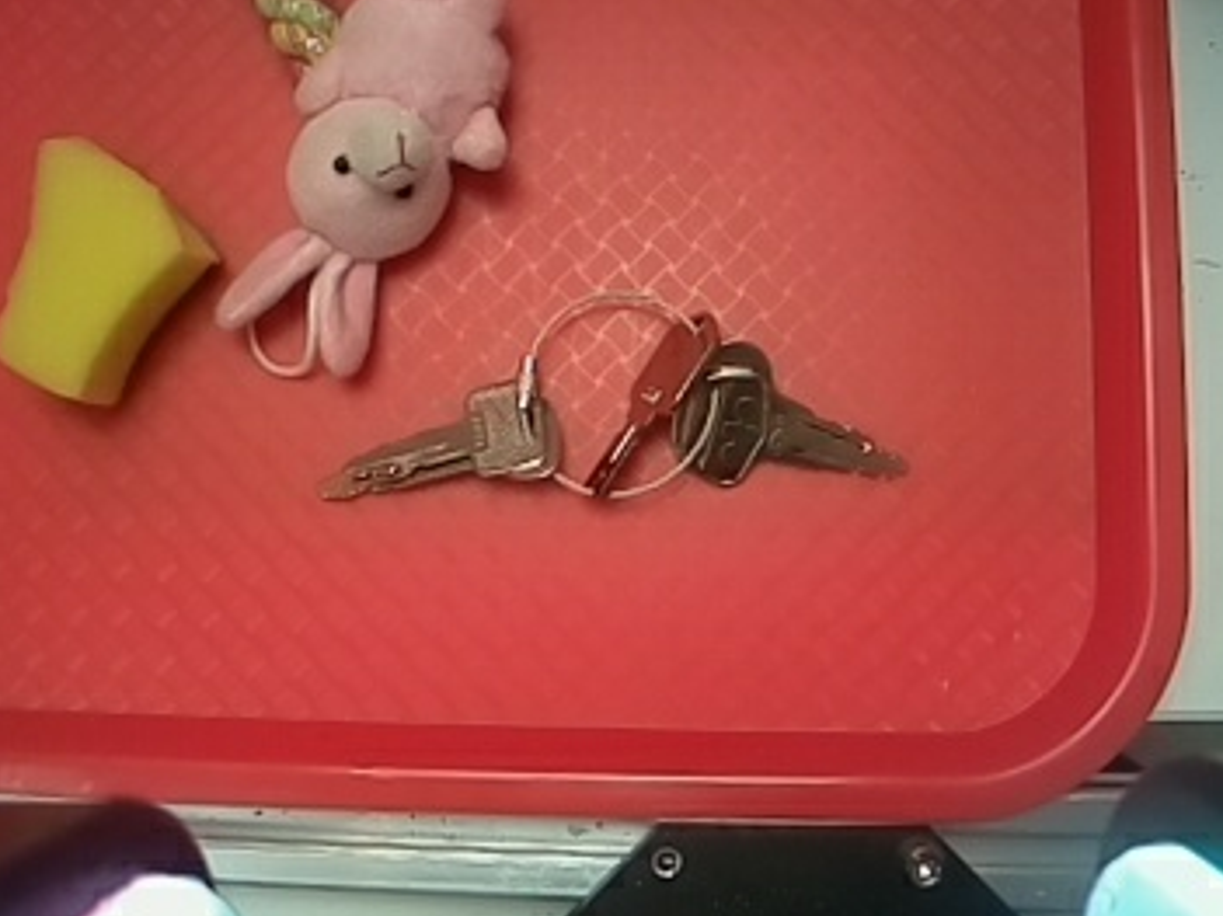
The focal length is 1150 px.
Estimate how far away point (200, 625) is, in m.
0.32
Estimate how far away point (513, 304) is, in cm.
32.7
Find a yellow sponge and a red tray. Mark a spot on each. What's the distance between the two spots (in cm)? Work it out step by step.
Yellow sponge: pixel (99, 266), depth ≈ 31.2 cm
Red tray: pixel (959, 618), depth ≈ 32.0 cm
Gap in the image plane ≈ 25.7 cm
Depth gap = 32.0 - 31.2 = 0.8 cm
Straight-line distance = √(gap in the image plane² + depth gap²) = √(25.7² + 0.8²) = 25.7 cm
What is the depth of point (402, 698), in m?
0.32
